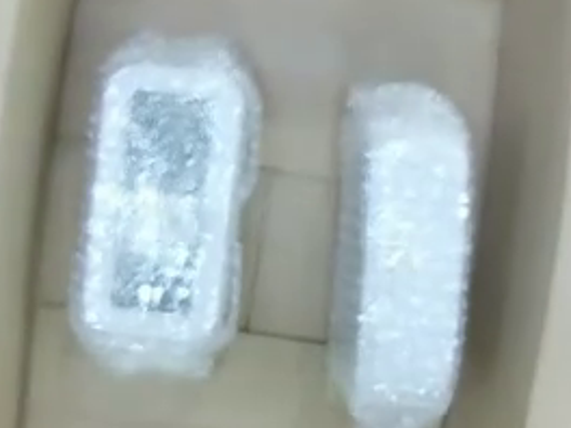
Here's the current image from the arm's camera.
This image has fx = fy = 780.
pixel (213, 20) distance from viewpoint	43.4 centimeters.
pixel (55, 139) camera distance	42.4 centimeters.
farther from lens, pixel (319, 357) or pixel (18, 232)	Pixel (319, 357).
true distance pixel (55, 139) to pixel (18, 232)	7.1 centimeters.
pixel (180, 241) depth value	38.1 centimeters.
